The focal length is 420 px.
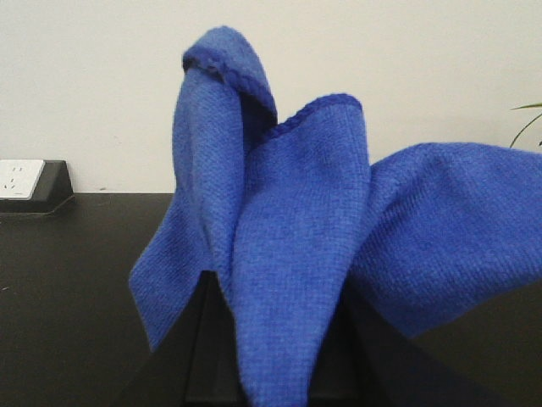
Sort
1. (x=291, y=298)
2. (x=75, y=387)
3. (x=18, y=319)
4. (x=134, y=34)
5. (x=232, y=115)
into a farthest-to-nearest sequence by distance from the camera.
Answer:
(x=134, y=34), (x=18, y=319), (x=75, y=387), (x=232, y=115), (x=291, y=298)

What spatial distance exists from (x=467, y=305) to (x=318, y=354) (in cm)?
5.5

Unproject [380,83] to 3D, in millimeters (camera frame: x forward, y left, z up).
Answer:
(730, -190, 183)

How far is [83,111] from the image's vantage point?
75.9cm

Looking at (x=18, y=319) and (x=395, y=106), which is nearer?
(x=18, y=319)

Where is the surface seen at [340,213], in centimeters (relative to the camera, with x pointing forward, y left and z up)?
(10.7, -1.8, -0.6)

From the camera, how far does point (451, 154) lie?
0.125 m

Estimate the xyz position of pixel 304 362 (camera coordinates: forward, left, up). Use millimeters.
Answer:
(82, -7, -34)

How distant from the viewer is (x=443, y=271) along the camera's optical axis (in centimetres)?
11.4

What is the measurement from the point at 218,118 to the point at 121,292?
46.6 cm

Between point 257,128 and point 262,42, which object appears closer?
point 257,128

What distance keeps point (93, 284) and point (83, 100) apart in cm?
36.7

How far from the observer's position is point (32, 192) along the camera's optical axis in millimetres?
743

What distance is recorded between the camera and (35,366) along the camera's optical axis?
41.2cm

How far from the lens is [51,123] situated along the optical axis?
2.525ft

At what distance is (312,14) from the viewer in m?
0.689

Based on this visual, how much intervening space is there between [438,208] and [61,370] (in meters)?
0.419

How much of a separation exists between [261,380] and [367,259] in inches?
1.98

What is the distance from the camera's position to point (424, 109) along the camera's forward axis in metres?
0.745

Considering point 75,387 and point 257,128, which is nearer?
point 257,128

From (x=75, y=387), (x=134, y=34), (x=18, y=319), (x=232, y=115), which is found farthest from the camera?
(x=134, y=34)

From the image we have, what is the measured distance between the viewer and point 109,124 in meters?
0.770

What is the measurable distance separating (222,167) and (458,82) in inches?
28.27
